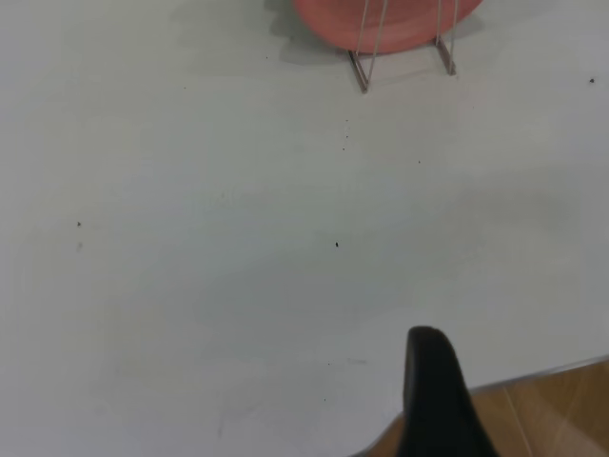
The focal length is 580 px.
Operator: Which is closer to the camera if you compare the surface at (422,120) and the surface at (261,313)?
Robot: The surface at (261,313)
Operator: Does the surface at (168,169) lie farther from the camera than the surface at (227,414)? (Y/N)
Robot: Y
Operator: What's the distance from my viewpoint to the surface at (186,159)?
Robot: 20.4 in
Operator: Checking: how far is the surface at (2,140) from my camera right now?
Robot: 21.1 in
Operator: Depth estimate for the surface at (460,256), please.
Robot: 18.3 in
